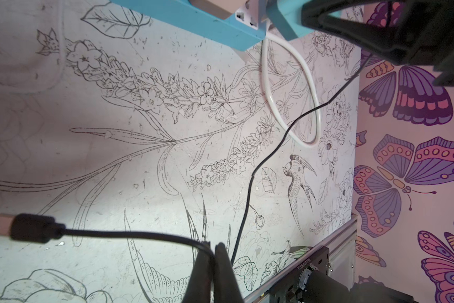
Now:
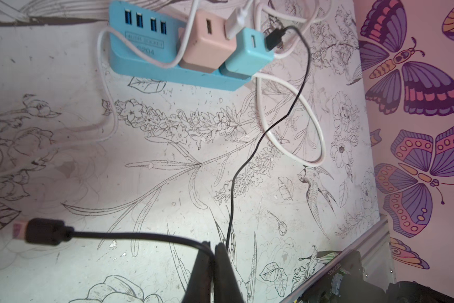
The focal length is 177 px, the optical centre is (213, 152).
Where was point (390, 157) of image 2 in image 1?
[370, 160]
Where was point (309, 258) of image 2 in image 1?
[282, 252]
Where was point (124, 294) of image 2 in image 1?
[58, 291]
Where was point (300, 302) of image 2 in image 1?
[267, 295]
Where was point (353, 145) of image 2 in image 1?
[339, 144]
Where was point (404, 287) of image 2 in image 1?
[367, 287]
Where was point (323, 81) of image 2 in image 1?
[323, 71]
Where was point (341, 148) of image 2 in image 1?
[329, 145]
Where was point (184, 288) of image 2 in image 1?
[141, 283]
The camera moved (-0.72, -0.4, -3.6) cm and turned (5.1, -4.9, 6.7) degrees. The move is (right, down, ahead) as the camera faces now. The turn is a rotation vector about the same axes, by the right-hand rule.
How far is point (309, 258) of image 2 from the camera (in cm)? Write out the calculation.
Match in image 1: (282, 252)
Lens distortion: small, but non-square pixels can throw off triangulation
Depth ≈ 31.6 cm
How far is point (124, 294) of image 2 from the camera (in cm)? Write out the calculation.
Match in image 1: (58, 291)
Lens distortion: small, but non-square pixels can throw off triangulation
Depth ≈ 16.6 cm
